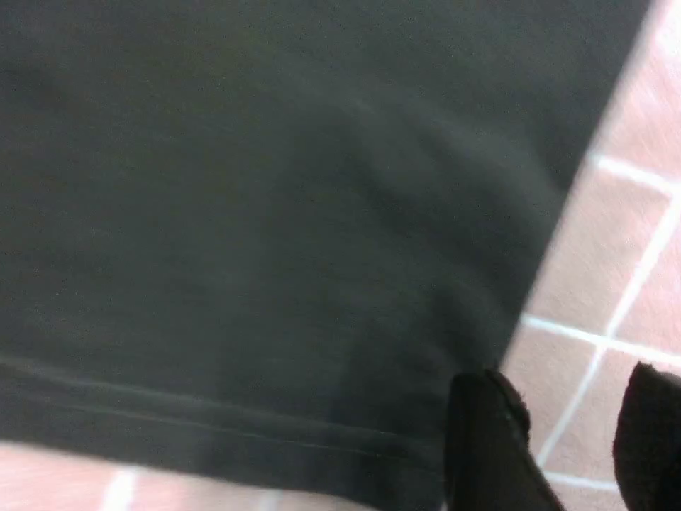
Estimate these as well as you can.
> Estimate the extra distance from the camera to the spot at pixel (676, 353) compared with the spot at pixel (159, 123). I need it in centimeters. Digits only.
5.2
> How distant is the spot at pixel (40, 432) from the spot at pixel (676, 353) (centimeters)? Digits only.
18.6
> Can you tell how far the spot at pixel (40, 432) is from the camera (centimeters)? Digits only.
16.5
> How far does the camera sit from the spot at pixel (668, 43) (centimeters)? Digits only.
17.1
